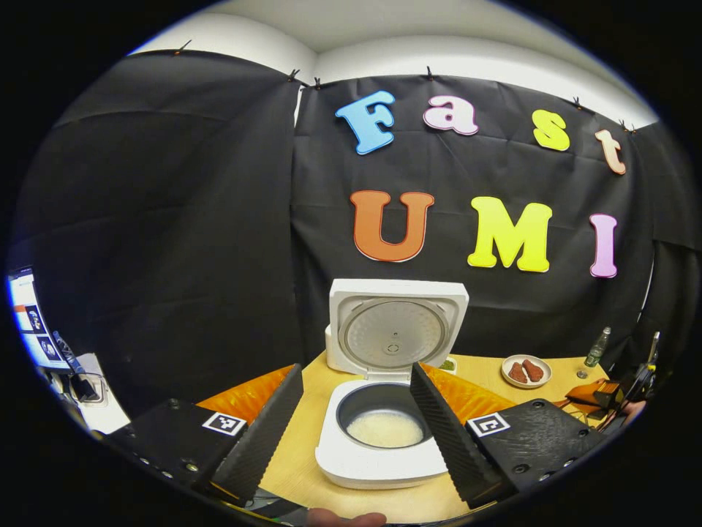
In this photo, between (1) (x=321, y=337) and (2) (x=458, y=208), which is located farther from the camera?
(1) (x=321, y=337)

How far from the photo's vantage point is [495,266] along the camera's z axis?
74.0cm

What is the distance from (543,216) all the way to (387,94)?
2.874ft

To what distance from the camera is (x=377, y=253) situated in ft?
2.890

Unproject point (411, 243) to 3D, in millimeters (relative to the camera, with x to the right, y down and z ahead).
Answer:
(223, -85, 840)

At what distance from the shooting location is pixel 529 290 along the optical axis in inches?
26.96

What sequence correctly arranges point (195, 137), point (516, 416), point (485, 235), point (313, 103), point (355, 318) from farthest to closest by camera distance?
point (313, 103) > point (485, 235) > point (195, 137) > point (355, 318) > point (516, 416)

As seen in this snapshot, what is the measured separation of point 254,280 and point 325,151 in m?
0.659

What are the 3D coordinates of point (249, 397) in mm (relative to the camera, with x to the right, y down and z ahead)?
(-53, 76, 93)

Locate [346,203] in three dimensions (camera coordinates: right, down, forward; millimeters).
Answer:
(-18, -272, 898)

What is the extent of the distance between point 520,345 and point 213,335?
1148 millimetres

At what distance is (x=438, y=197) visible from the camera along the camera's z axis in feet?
2.591

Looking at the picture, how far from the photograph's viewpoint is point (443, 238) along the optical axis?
0.800 meters

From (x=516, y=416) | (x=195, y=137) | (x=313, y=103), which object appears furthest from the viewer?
(x=313, y=103)

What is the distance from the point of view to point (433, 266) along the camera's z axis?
0.820 m

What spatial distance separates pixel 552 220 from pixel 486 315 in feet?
1.649

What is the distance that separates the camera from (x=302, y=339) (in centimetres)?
101.4

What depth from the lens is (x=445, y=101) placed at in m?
0.700

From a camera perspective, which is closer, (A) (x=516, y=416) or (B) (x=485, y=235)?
(A) (x=516, y=416)

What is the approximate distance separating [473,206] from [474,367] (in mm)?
640

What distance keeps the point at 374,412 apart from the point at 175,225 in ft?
2.508

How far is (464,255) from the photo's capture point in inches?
30.67

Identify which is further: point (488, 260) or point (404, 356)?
point (488, 260)
